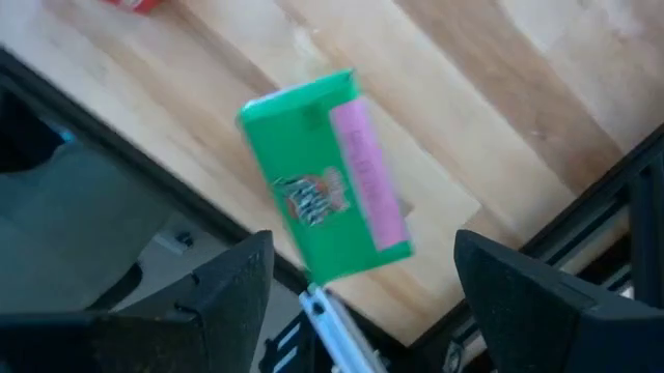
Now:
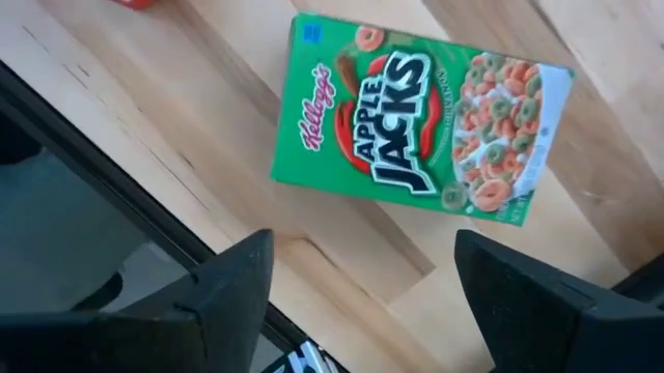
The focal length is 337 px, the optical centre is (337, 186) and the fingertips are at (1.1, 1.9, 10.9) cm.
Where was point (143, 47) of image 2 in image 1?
[150, 46]
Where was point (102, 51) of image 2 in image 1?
[116, 53]
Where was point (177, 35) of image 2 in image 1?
[180, 34]
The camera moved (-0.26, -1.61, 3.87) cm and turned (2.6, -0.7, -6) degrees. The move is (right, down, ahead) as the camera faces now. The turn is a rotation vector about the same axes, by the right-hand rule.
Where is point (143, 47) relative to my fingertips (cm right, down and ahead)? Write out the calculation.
Match in image 1: (150, 46)
Lens distortion: small
With the camera's turn undone = (150, 46) rotated by (-2.6, 0.7, 6) degrees = (173, 46)
Parallax in x = 173 - 143 = 30 px
Pixels from centre = 173 - 337 = -164 px
Depth = (focal length × move right - pixels from centre × move ahead) / parallax = (337 × (-0.26) - (-164) × 3.87) / 30 = (-87.62 - (-634.68)) / 30 = 547.06 / 30 = 18.2 cm
Right of the camera ≈ -10.6 cm
Down from the camera ≈ -7.7 cm
From the fingertips = (right, down, depth) - fingertips = (-10.6, -7.7, 18.2) - (1.1, 1.9, 10.9) = (-11.7, -9.6, 7.3) cm
Between the fingers? no
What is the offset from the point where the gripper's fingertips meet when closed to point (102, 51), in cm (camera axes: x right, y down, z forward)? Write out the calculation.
Match in image 1: (116, 53)
Lens distortion: small
With the camera's turn undone = (116, 53) rotated by (-2.6, 0.7, 6) degrees = (140, 50)
Parallax in x = 140 - 102 = 38 px
Pixels from centre = 140 - 337 = -197 px
Depth = (focal length × move right - pixels from centre × move ahead) / parallax = (337 × (-0.26) - (-197) × 3.87) / 38 = (-87.62 - (-762.39)) / 38 = 674.77 / 38 = 17.8 cm
Right of the camera ≈ -12.7 cm
Down from the camera ≈ -7.2 cm
From the fingertips = (right, down, depth) - fingertips = (-12.7, -7.2, 17.8) - (1.1, 1.9, 10.9) = (-13.8, -9.1, 6.9) cm
Between the fingers? no
